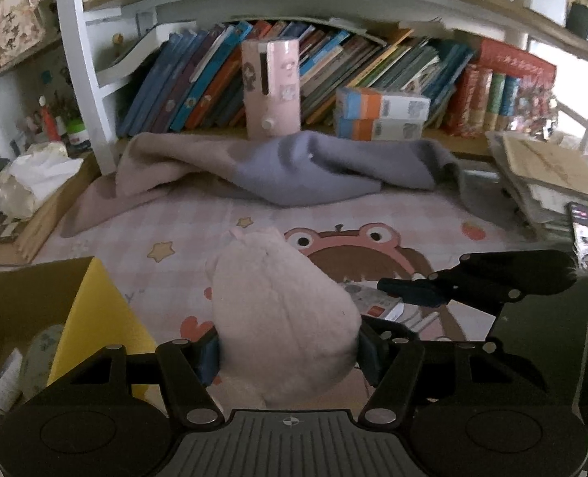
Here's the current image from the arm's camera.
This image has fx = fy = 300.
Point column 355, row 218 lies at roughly 38 cm from the camera.
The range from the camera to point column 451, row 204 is 41 cm.
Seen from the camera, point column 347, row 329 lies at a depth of 12 cm.
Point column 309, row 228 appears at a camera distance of 37 cm.
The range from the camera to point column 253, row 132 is 45 cm.
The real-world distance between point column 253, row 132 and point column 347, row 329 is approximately 40 cm.
